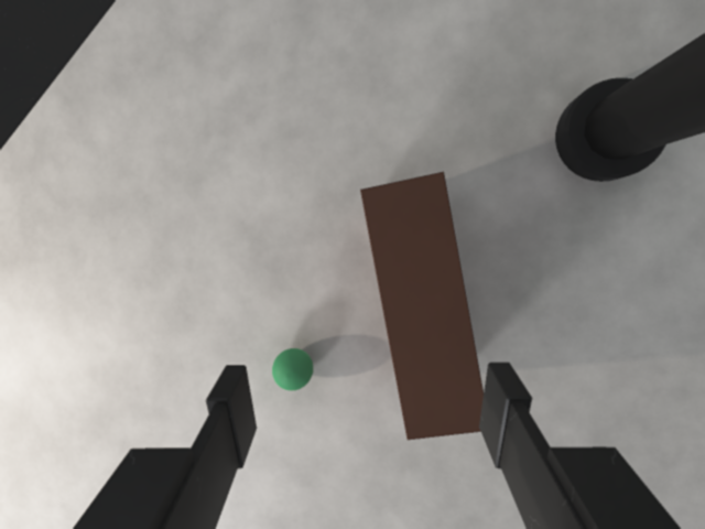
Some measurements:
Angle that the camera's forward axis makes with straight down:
8 deg
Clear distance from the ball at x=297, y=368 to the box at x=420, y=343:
9 cm
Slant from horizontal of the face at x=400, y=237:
0 deg
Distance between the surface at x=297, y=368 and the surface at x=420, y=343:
15 cm
